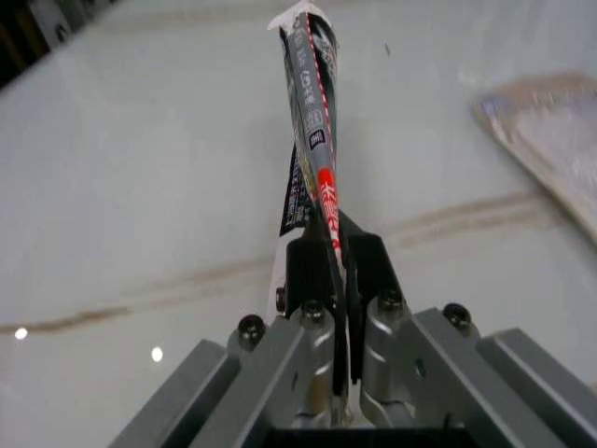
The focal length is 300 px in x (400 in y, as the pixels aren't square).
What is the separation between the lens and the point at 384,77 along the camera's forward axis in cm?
30.8

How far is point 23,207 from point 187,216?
6.10 inches

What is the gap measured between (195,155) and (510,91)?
28.8 centimetres

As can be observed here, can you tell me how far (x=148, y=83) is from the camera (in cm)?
36.1

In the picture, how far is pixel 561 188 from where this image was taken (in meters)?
0.202

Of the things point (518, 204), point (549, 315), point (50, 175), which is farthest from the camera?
point (50, 175)

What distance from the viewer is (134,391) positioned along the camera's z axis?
16.3 cm

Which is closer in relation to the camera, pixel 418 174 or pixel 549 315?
pixel 549 315

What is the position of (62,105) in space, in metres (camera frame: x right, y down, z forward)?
(-0.277, -0.107, 0.355)

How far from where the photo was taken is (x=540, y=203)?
19.9 cm

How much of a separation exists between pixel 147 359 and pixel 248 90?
22.9 centimetres

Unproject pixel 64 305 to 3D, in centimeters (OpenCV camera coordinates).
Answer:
(-15.4, 4.0, 19.8)

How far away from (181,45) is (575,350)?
0.462m

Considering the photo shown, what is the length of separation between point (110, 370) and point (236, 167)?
5.58 inches

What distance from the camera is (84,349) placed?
0.180 m

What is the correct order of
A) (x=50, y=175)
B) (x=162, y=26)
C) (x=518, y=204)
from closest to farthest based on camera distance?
1. (x=518, y=204)
2. (x=50, y=175)
3. (x=162, y=26)

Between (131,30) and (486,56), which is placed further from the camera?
(131,30)

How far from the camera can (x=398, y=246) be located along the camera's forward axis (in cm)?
19.5

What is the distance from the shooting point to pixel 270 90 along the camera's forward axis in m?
0.321

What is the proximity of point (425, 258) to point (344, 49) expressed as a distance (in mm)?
238

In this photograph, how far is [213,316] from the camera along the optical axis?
7.18 inches

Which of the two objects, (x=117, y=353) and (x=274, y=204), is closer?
(x=117, y=353)

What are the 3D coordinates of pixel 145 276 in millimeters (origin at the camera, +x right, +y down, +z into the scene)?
(-103, 26, 205)
